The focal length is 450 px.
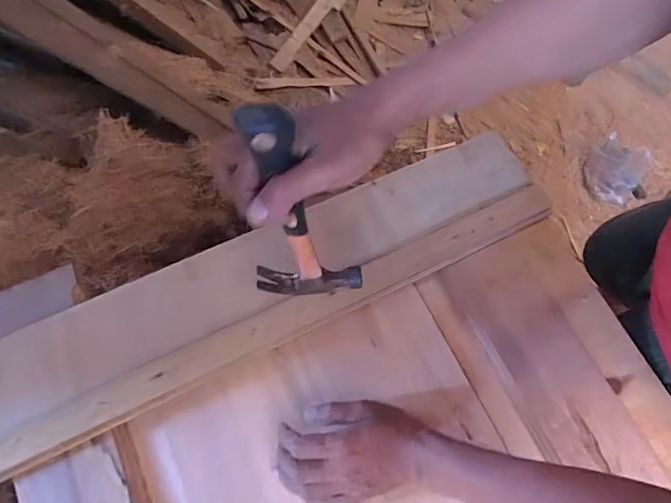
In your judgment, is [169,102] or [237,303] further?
[169,102]

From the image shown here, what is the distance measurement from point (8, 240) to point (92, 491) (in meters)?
0.548

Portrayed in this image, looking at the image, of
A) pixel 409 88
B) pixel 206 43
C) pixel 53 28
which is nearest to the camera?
pixel 409 88

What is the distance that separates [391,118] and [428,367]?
31.8cm

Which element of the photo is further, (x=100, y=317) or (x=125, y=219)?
(x=125, y=219)

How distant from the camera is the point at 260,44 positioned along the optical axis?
1699 mm

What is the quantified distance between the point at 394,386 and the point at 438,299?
117 mm

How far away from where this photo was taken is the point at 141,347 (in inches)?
19.86

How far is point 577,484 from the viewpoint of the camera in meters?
0.331

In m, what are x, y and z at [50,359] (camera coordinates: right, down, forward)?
(-0.301, 0.115, 0.504)

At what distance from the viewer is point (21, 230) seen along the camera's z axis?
844 millimetres

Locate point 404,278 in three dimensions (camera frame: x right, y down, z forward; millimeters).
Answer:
(83, 33, 534)

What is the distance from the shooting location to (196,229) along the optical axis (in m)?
0.989

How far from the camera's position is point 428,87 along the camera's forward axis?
11.88 inches

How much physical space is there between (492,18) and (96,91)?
3.904 ft

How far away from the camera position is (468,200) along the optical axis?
0.560 m

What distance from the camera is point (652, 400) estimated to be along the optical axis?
486 mm

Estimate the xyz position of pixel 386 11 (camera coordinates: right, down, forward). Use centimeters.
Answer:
(22.2, -103.8, 193.6)

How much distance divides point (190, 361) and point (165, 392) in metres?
0.039

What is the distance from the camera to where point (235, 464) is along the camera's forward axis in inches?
19.18

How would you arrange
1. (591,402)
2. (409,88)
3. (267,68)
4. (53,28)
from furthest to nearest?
(267,68) > (53,28) > (591,402) > (409,88)

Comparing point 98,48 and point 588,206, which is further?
point 588,206

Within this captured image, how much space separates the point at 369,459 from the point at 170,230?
0.691 m
